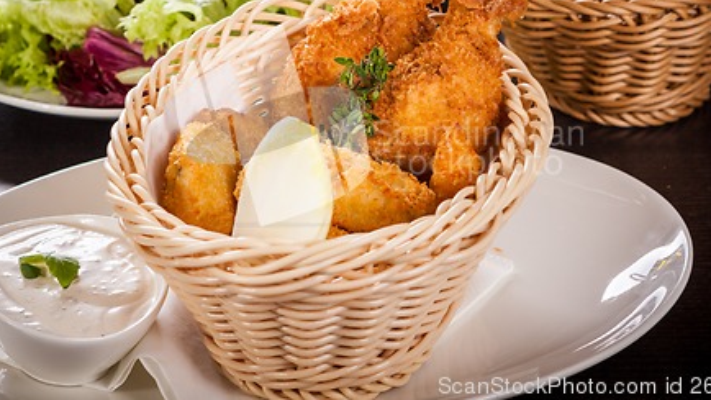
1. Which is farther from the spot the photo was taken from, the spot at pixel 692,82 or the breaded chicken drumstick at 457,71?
The spot at pixel 692,82.
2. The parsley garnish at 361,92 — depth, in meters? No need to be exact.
Approx. 0.65m.
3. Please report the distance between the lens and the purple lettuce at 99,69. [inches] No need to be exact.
Approx. 35in.
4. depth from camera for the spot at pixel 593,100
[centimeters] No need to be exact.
Approx. 84cm.
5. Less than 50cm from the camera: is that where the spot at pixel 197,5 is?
No.
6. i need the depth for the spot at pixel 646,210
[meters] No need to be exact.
Approx. 0.72m.
